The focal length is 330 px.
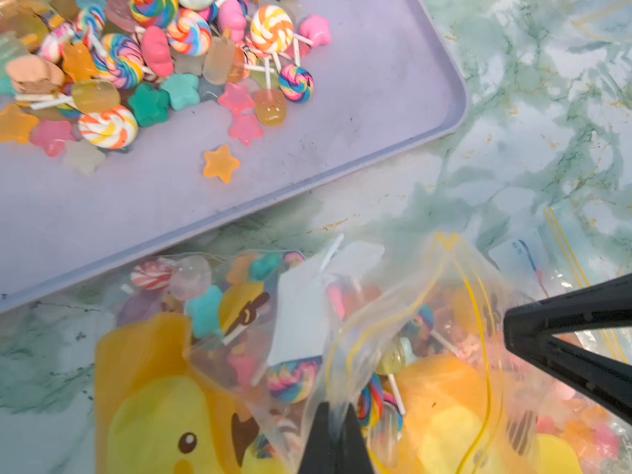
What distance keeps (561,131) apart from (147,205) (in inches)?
12.98

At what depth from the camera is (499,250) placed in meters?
0.235

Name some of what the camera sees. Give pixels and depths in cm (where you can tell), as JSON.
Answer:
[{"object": "yellow duck-faced toy", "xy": [165, 447], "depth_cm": 14.7}, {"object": "ziploc bag", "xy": [381, 307]}]

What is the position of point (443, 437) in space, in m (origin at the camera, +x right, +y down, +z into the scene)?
(0.068, 0.099, 0.175)

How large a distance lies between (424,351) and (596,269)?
17.3 cm

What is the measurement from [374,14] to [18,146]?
0.838ft

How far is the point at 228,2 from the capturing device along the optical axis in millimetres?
216

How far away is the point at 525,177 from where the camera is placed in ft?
0.861

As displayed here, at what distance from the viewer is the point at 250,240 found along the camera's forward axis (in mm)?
210

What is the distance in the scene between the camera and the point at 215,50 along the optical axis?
8.25 inches

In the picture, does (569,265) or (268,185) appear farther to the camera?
(569,265)

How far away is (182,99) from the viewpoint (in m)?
0.209

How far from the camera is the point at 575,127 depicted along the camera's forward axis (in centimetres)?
28.6

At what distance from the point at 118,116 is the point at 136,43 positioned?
0.141 ft

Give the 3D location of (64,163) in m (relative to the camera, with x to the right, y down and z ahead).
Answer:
(-0.143, -0.040, 0.196)

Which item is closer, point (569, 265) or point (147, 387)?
point (147, 387)

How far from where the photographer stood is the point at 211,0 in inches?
8.00

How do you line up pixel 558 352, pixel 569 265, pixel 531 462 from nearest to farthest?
1. pixel 558 352
2. pixel 531 462
3. pixel 569 265
